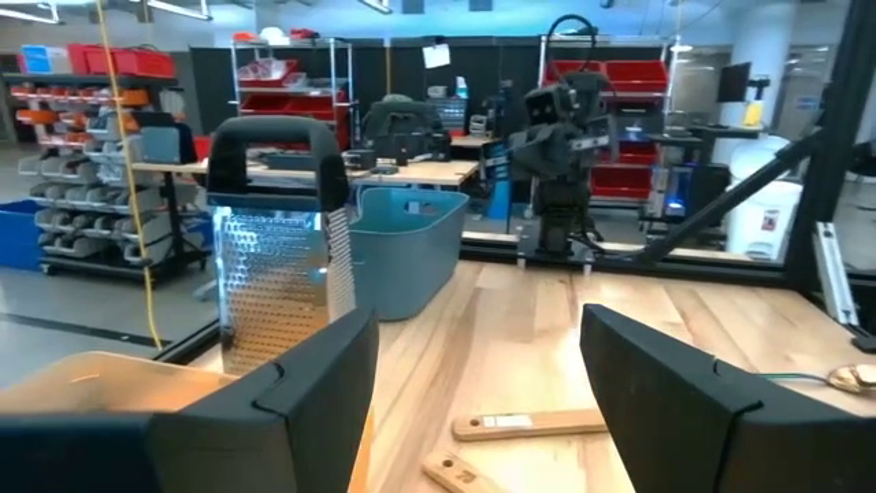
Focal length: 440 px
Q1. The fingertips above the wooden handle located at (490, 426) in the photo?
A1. Yes.

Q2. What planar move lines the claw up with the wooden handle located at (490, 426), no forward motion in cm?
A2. The move is 2.9 centimetres to the right and 20.3 centimetres down.

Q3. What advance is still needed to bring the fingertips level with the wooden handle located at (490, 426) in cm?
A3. I'd say 19.5 centimetres.

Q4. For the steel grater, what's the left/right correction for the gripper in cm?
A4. It comes to 14.5 centimetres to the left.

